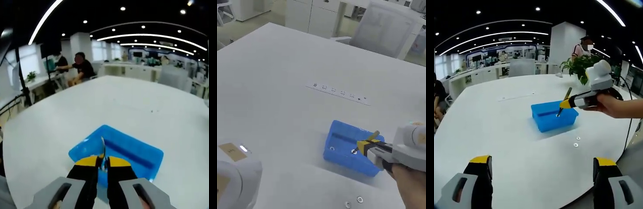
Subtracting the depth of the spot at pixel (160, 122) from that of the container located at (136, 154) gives -11 cm.
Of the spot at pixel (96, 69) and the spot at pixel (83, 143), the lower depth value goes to the spot at pixel (83, 143).
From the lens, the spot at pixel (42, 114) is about 41 cm away.
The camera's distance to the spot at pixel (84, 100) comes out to 51 cm.
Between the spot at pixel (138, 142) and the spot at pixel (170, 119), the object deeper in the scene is the spot at pixel (170, 119).
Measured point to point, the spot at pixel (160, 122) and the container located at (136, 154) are 19 cm apart.
